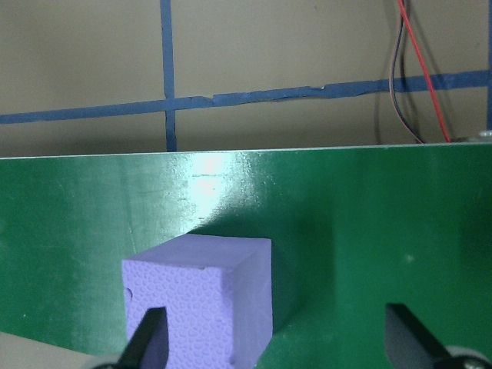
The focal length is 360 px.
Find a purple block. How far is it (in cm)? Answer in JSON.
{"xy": [211, 280], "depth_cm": 17.1}
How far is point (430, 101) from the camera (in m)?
0.236
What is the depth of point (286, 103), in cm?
27.1
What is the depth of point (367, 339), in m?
0.195
